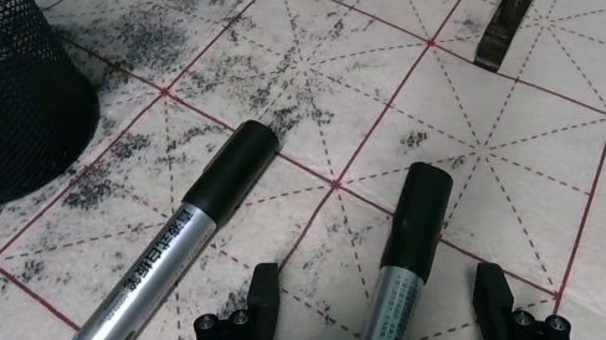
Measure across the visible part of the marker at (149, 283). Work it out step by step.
Real size ≈ 1.6 cm
Opposite edges: (130, 268), (165, 295)
Size in pixels = sqrt((165 - 130)^2 + (295 - 268)^2) = 44 px
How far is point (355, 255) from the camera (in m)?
0.193
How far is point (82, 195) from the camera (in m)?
0.205
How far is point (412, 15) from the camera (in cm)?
27.4
